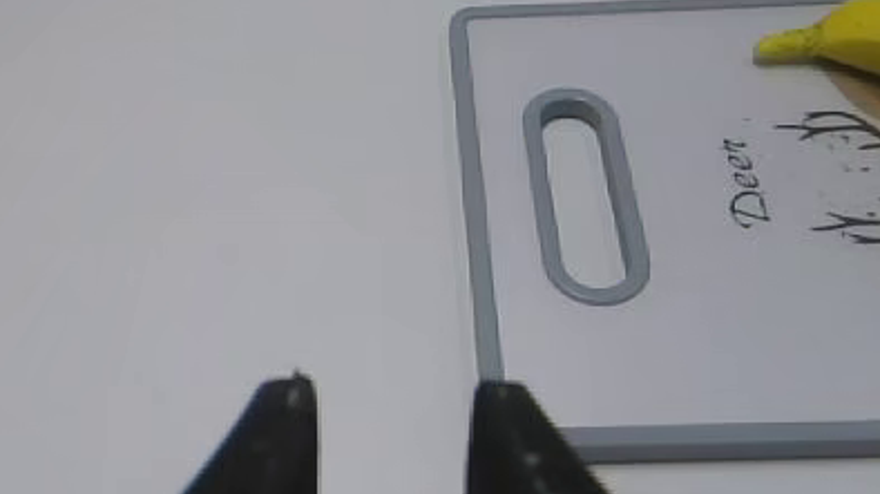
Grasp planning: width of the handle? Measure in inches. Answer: about 1.6 inches
